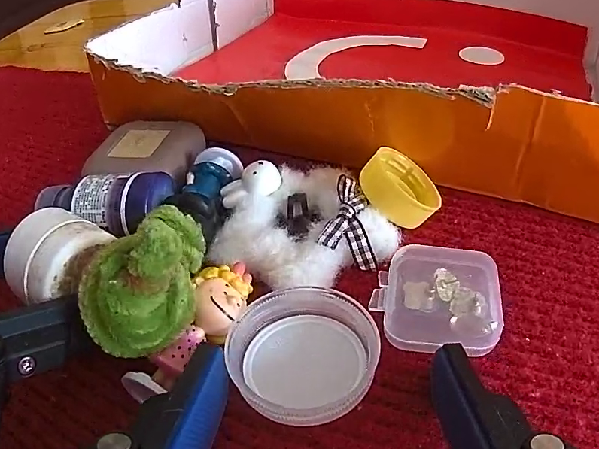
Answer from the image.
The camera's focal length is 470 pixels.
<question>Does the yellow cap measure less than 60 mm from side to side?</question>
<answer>yes</answer>
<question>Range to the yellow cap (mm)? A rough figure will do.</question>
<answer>159 mm</answer>
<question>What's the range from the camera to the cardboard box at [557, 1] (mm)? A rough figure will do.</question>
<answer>277 mm</answer>
